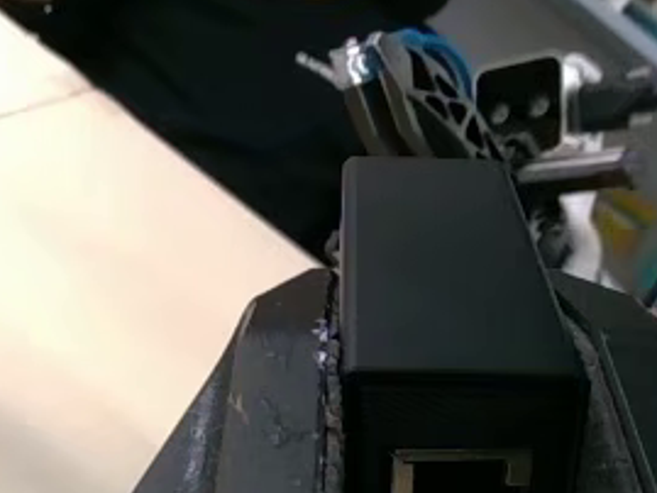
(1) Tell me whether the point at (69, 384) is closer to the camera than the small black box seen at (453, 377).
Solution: no
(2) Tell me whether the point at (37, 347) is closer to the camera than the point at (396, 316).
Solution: no
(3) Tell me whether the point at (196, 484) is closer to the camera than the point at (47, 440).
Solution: yes
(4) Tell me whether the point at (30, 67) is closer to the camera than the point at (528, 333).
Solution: no
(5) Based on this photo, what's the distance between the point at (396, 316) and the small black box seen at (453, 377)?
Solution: 0.8 cm
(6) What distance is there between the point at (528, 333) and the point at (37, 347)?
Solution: 37.4 cm
